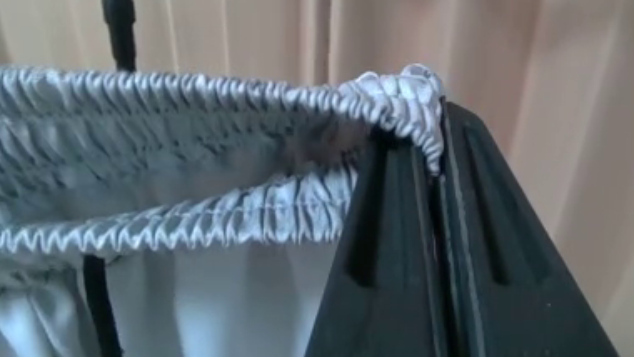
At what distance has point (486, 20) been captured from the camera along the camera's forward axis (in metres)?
0.601

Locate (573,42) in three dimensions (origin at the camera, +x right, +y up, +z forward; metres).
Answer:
(0.288, 0.153, 0.569)

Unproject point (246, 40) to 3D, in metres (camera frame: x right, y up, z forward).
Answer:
(-0.105, 0.207, 0.818)

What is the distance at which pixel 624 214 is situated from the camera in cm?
63.7

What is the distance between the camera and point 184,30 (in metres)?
0.889

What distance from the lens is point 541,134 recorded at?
2.147 feet

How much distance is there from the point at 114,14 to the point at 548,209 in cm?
60.8

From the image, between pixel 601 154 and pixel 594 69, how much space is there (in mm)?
110

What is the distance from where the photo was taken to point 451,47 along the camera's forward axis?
65.1 cm

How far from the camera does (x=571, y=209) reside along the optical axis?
0.684m

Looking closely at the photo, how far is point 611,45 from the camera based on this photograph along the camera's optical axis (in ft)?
1.797

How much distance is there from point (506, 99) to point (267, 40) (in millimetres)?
359

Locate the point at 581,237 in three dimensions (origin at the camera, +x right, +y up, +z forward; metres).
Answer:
(0.356, -0.081, 0.696)

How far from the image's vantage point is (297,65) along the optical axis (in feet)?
2.672

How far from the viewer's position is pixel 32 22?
1.159 metres
